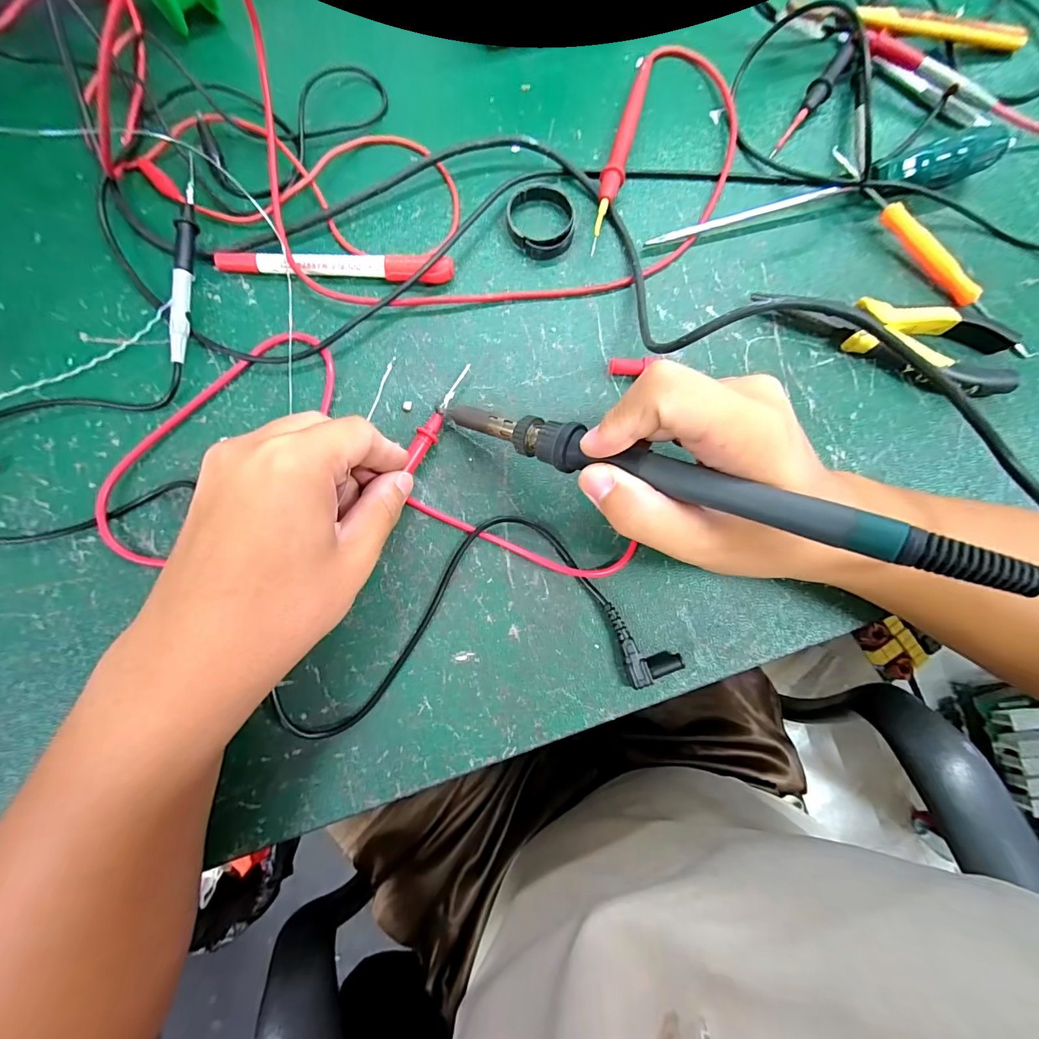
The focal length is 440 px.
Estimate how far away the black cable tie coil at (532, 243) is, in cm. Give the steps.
Edges: (540, 184), (540, 261)
Physical span across the line of sight ≈ 4.7 cm
Span in the image = 261 - 184 = 77 px
Distance = focal length · physical span / span in the image = 440 · 4.7 / 77 = 26.9 cm
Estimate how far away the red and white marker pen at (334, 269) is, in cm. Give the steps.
Edges: (213, 265), (454, 271)
Physical span across the line of sight ≈ 14.3 cm
Span in the image = √((454 - 213)² + (271 - 265)²) = 241 px
Distance = focal length · physical span / span in the image = 440 · 14.3 / 241 = 26.1 cm
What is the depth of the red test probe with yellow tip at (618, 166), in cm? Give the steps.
Edges: (652, 64), (592, 246)
Physical span across the line of sight ≈ 12.2 cm
Span in the image = √((652 - 592)² + (246 - 64)²) = 192 px
Distance = focal length · physical span / span in the image = 440 · 12.2 / 192 = 28.0 cm
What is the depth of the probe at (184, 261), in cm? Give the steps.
Edges: (192, 156), (178, 366)
Physical span across the line of sight ≈ 12.3 cm
Span in the image = √((192 - 178)² + (366 - 156)²) = 210 px
Distance = focal length · physical span / span in the image = 440 · 12.3 / 210 = 25.8 cm
